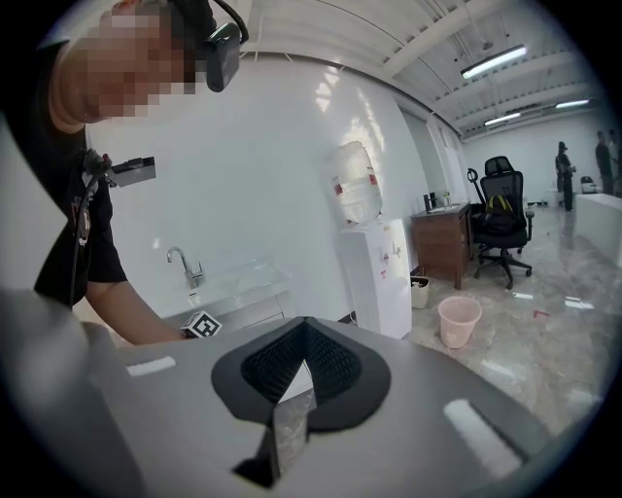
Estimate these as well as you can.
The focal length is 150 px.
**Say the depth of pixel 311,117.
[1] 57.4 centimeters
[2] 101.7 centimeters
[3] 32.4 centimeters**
2

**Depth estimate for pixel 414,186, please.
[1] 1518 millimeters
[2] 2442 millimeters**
1

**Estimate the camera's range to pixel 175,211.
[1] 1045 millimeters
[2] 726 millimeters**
2

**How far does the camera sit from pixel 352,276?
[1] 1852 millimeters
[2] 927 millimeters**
2

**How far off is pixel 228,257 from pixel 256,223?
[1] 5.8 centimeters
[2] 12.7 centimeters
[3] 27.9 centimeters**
3

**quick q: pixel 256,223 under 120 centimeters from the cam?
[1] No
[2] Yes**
2

